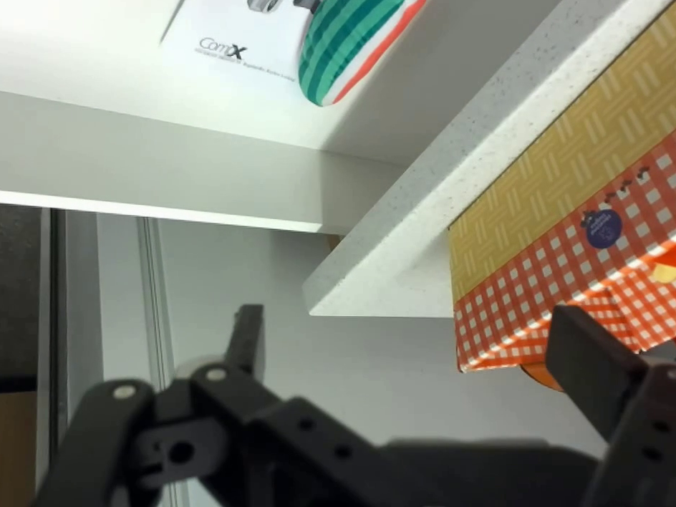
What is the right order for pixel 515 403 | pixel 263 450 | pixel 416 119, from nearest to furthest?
pixel 263 450 < pixel 416 119 < pixel 515 403

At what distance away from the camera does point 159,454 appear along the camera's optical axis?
4.32 inches

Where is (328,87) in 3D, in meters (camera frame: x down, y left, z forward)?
(-0.126, 0.008, 0.399)

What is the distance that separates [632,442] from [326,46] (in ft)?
1.13

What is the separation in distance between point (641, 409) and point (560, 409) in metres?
0.67

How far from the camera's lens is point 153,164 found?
0.41 m

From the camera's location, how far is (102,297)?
46.6 cm

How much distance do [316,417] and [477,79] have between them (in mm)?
482

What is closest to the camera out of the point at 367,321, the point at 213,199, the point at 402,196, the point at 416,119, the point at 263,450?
the point at 263,450

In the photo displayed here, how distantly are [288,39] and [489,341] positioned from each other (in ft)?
0.89

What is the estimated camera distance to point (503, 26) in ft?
1.52

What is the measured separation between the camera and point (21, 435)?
226.0 cm

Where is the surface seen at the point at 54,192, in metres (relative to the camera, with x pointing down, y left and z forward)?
(-0.042, 0.197, 0.353)

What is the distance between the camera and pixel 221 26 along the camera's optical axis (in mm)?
383

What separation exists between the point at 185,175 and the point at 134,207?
0.185 ft

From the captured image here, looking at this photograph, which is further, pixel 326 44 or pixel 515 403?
pixel 515 403

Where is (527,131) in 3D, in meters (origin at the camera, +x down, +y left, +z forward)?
(-0.070, -0.108, 0.309)

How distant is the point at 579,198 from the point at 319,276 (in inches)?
8.93

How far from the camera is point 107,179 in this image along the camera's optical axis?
0.38 m

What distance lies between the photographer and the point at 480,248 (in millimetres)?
338

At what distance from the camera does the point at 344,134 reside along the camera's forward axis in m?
0.53

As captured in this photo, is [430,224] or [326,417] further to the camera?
[430,224]

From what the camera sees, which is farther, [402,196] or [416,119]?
[416,119]
